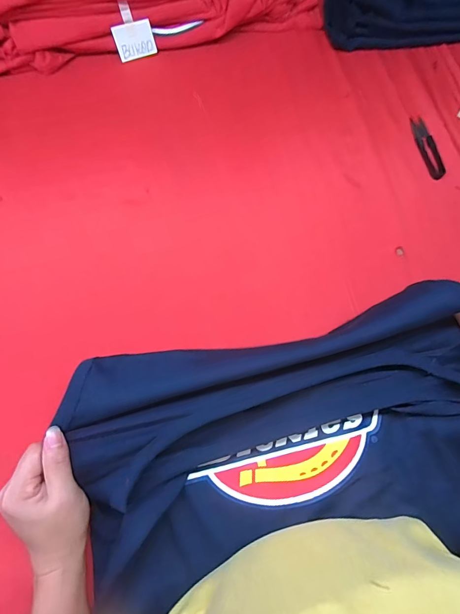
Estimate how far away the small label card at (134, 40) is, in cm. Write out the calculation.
Opposite edges: (115, 46), (153, 35)
Real span ~ 5.5 cm
Apparent span = sqrt((153 - 115)**2 + (46 - 35)**2) = 40 px
Focal length ~ 360 px
Depth = focal length * real span / apparent span = 360 * 5.5 / 40 = 49.5 cm
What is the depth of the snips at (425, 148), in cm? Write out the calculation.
Opposite edges: (414, 118), (441, 179)
Real span ~ 8.9 cm
Apparent span = sqrt((441 - 414)**2 + (179 - 118)**2) = 67 px
Depth = focal length * real span / apparent span = 360 * 8.9 / 67 = 47.8 cm
